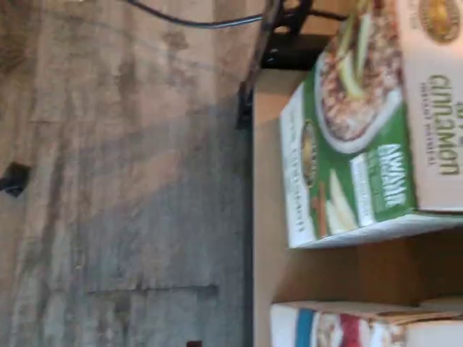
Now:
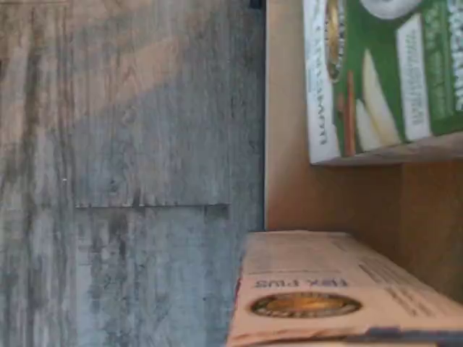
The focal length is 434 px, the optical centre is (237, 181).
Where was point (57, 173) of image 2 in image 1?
[72, 261]
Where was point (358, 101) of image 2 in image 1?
[327, 202]
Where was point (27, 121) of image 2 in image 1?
[48, 216]
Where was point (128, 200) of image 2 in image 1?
[132, 284]
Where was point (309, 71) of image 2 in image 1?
[288, 179]
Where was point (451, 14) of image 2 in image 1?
[380, 156]
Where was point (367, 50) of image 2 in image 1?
[332, 170]
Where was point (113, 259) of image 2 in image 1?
[116, 338]
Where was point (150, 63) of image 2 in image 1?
[155, 170]
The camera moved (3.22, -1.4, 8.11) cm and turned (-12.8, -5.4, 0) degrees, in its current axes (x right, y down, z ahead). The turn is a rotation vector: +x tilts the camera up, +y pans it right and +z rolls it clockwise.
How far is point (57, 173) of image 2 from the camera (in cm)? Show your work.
Match in image 1: (72, 261)
Lens distortion: small
Corrected for the turn = (72, 261) rotated by (12.8, 5.4, 0) degrees = (120, 162)
Shift in x = 120 − 57 = 63 px
Pixels from centre = 120 − 237 = -117 px
Depth = (focal length × move right − pixels from centre × move ahead) ÷ shift = (434 × 3.22 − (-117) × 8.11) ÷ 63 = (1397.48 − (-948.87)) ÷ 63 = 2346.35 ÷ 63 = 37.2 cm
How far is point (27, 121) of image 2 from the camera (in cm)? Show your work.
Match in image 1: (48, 216)
Lens distortion: small
Corrected for the turn = (48, 216) rotated by (12.8, 5.4, 0) degrees = (94, 119)
Shift in x = 94 − 27 = 67 px
Pixels from centre = 94 − 237 = -143 px
Depth = (focal length × move right − pixels from centre × move ahead) ÷ shift = (434 × 3.22 − (-143) × 8.11) ÷ 67 = (1397.48 − (-1159.73)) ÷ 67 = 2557.21 ÷ 67 = 38.2 cm
